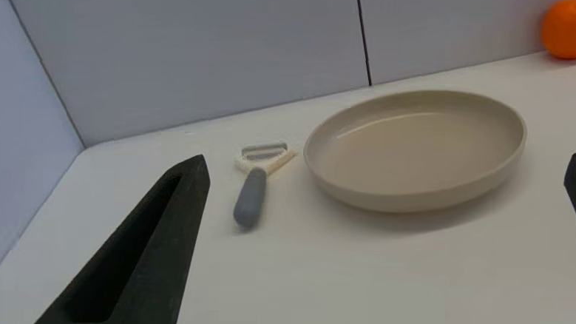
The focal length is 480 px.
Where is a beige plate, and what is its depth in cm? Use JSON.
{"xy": [418, 149], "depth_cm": 48.7}
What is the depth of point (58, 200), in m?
0.531
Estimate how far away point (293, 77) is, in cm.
64.7
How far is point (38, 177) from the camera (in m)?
0.532
